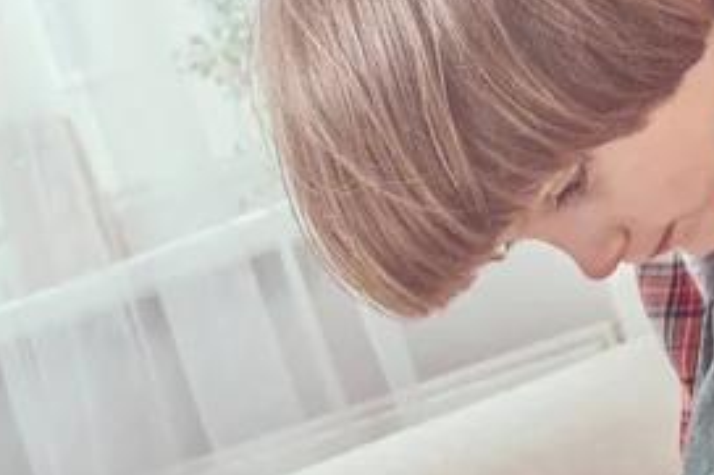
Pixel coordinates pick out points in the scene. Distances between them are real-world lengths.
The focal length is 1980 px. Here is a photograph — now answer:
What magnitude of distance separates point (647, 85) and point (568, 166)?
2.4 inches

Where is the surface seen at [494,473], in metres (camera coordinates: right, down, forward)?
(0.09, 0.15, 1.30)

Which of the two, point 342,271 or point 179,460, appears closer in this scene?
point 342,271

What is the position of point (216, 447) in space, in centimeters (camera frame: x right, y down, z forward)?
(-13, 20, 190)

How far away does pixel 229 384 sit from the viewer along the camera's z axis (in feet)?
6.26

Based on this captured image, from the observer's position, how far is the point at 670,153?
1.10 meters

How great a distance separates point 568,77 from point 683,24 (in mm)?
79

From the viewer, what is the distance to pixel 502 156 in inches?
41.4

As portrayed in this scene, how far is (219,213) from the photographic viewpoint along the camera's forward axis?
194cm

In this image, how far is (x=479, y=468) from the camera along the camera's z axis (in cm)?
130

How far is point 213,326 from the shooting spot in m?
1.91

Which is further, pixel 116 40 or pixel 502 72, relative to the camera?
pixel 116 40

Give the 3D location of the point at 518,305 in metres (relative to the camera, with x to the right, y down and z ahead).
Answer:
(0.16, 0.07, 2.00)

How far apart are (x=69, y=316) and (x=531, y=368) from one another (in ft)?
1.51

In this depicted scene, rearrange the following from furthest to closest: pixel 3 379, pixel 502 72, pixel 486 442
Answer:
pixel 3 379, pixel 486 442, pixel 502 72

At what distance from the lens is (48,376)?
189 cm

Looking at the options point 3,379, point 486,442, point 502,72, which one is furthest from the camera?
point 3,379

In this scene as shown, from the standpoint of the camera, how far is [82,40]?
1936mm

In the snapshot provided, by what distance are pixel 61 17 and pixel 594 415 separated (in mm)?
808

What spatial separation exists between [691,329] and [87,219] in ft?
2.58

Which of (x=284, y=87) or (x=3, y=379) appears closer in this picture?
(x=284, y=87)

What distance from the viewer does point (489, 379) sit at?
1985 mm

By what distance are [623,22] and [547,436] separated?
37 cm
